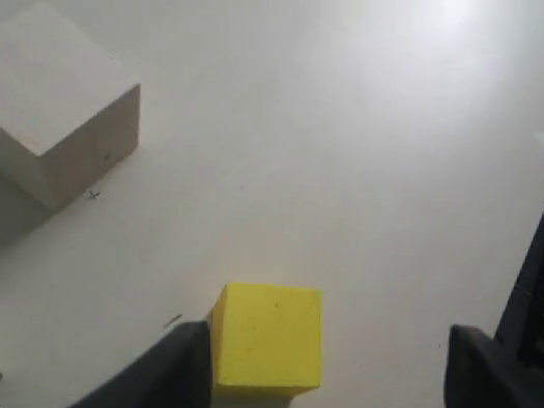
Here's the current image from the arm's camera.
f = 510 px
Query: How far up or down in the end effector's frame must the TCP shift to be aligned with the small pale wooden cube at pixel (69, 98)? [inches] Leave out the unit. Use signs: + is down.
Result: -1.4
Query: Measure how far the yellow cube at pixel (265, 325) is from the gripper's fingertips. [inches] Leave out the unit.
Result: 7.4
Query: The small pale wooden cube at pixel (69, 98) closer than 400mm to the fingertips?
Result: yes
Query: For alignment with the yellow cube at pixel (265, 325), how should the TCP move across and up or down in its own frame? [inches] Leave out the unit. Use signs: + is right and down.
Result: [-1.5, 3.5]
